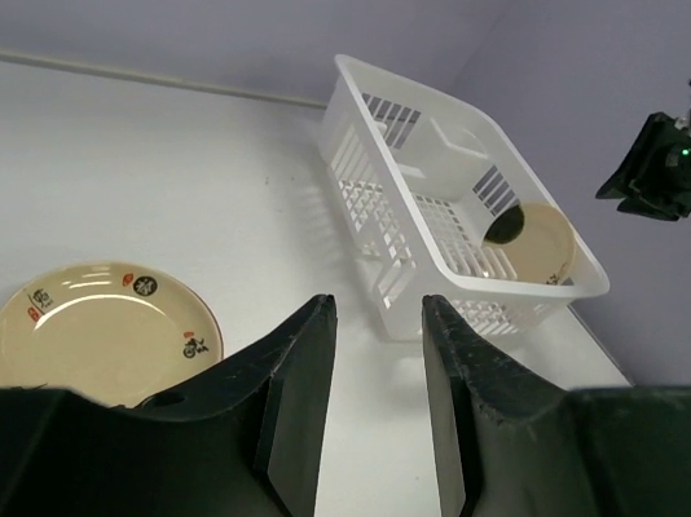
Centering the tool tip on the cream-rimmed plate at <115, 331> calls for a sideways translation of 0.218 m left.
Ignoring sideways offset, the cream-rimmed plate at <115, 331> is ahead of the fingertips along the gripper's pointing direction by 0.119 m.
